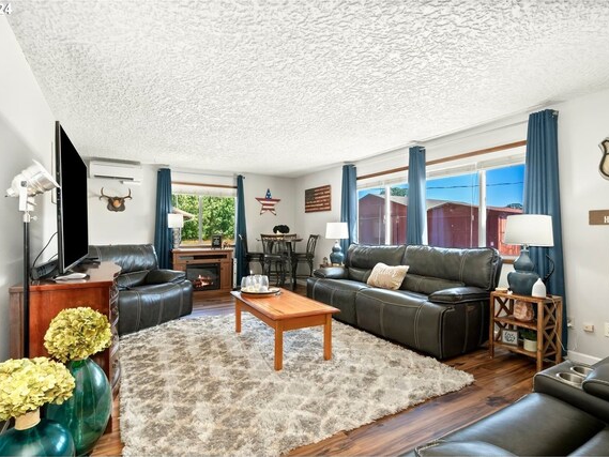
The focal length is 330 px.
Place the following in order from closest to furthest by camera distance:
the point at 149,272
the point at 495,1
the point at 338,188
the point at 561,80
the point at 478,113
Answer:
1. the point at 495,1
2. the point at 561,80
3. the point at 478,113
4. the point at 149,272
5. the point at 338,188

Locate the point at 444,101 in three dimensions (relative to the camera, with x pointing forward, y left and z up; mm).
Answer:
(2956, -1261, 1146)

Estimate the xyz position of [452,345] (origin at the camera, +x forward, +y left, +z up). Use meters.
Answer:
(2.90, -1.30, -1.03)

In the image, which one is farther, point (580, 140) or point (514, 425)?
point (580, 140)

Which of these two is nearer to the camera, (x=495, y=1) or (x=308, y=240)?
(x=495, y=1)

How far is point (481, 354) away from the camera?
3055 millimetres

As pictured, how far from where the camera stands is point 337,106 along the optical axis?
10.2 ft

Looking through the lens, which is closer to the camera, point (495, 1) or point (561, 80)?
point (495, 1)

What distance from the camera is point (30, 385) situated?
117cm

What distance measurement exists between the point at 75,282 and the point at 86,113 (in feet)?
7.39

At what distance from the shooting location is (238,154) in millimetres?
5095

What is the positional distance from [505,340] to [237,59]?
3.23 metres

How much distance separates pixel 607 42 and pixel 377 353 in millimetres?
2754

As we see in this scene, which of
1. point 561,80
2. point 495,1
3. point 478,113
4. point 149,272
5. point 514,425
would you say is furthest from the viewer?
point 149,272

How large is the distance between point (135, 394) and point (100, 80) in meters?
2.35

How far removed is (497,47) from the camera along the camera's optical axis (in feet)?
6.78

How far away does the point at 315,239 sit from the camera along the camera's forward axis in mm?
6667

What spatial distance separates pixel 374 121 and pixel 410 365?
2.43m

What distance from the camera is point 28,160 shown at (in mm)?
2234

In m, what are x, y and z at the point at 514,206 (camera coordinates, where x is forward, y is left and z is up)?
(3.54, -2.26, 0.24)

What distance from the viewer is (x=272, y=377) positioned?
2.50m

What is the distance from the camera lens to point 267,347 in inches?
123

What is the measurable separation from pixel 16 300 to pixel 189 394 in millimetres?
1169
